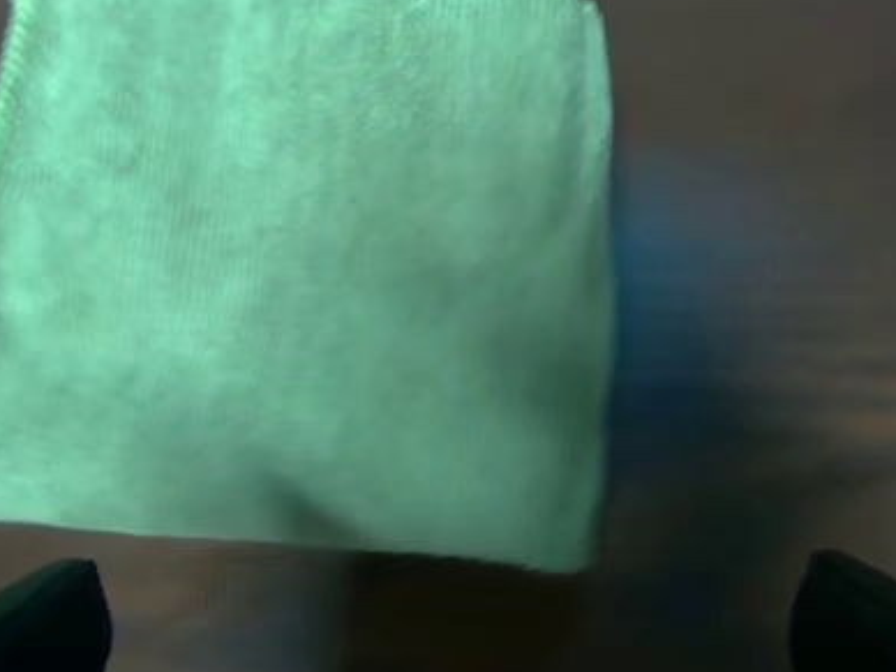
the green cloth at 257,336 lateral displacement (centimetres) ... 3.6 to the left
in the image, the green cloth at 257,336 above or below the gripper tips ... above
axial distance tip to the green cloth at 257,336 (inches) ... 2.7
